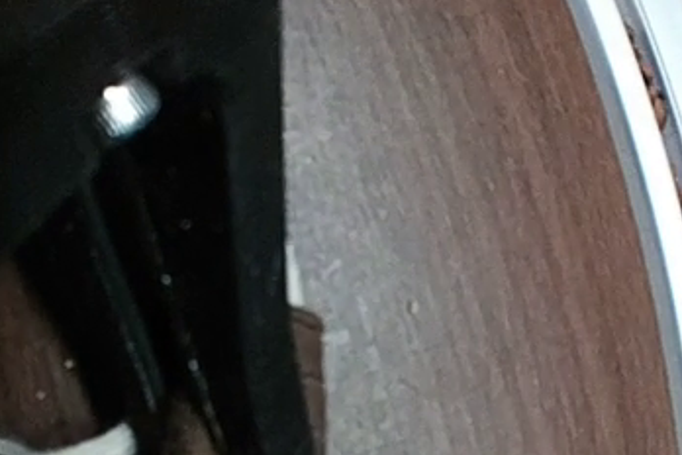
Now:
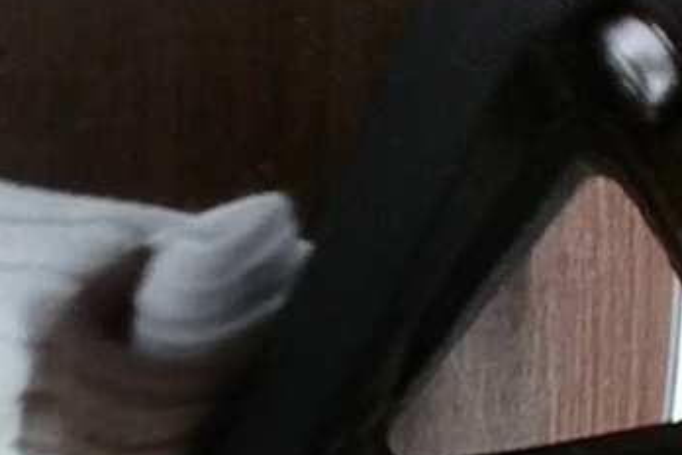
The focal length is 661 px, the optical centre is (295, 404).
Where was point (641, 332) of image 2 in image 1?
[588, 307]
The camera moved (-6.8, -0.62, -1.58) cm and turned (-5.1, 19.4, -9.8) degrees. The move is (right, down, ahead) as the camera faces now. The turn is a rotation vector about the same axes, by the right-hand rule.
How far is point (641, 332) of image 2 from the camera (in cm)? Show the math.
Same point in image 1: (588, 307)
Lens distortion: too large to triangulate
Estimated depth ≈ 14.9 cm
